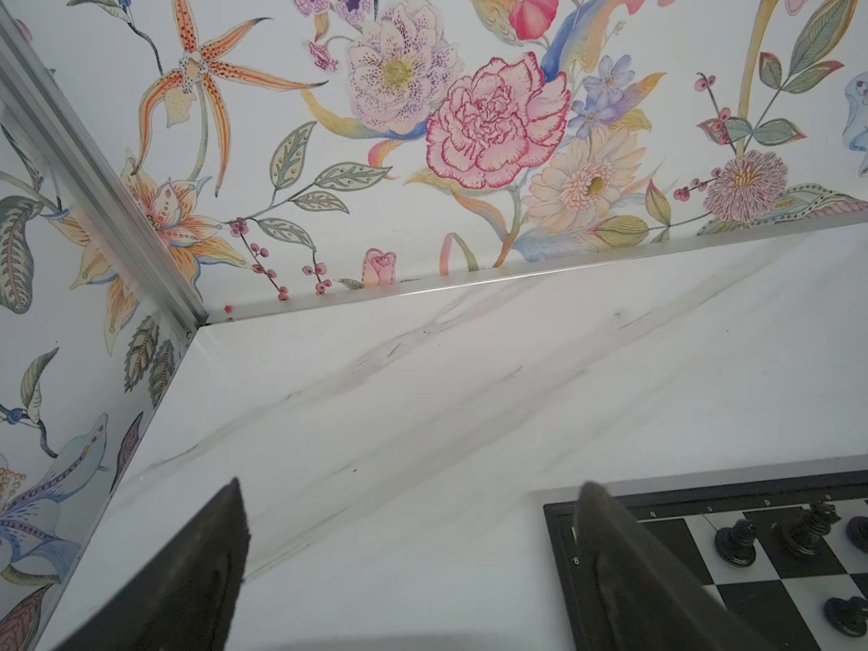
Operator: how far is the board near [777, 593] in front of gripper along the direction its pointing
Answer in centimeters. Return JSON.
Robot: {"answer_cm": 6.9}
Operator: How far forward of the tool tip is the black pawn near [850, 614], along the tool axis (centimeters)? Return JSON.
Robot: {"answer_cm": 5.3}
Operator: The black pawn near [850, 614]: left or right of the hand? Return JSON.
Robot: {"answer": "right"}
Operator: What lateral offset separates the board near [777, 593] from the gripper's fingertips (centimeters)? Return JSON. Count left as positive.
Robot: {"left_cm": -20.9}
